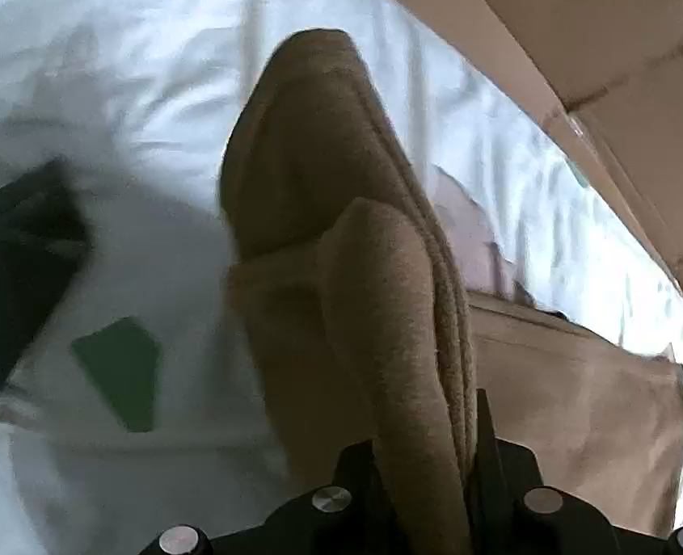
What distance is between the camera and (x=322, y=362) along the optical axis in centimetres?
12.0

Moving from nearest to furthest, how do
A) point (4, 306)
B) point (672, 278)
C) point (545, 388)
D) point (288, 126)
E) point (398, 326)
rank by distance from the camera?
point (398, 326) → point (288, 126) → point (4, 306) → point (545, 388) → point (672, 278)

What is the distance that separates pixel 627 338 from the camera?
384 mm

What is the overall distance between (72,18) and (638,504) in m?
0.53

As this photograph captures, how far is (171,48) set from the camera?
243mm

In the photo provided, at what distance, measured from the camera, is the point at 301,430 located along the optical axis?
12.3 centimetres

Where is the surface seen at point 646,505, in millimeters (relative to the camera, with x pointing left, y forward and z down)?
(-256, 342, 202)

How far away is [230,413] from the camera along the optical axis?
235 millimetres

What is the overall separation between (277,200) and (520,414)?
243 millimetres

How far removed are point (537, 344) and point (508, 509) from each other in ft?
0.86

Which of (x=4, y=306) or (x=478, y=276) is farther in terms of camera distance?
(x=478, y=276)

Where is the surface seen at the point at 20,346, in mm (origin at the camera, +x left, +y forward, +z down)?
(148, 192, 30)

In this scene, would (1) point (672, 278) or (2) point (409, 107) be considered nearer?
(2) point (409, 107)

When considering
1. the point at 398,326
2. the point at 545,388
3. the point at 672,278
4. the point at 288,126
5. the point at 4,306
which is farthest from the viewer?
the point at 672,278

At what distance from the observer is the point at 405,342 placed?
88mm

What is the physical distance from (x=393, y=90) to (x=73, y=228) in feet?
0.69

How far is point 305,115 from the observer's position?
117 mm

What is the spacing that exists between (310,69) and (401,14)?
0.25 m

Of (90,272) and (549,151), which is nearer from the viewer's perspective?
(90,272)

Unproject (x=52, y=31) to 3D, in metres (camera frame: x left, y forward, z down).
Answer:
(0.159, 0.209, -0.127)

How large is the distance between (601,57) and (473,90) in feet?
0.48

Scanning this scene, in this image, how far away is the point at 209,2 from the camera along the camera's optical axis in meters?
0.25

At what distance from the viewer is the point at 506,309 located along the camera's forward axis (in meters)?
0.31
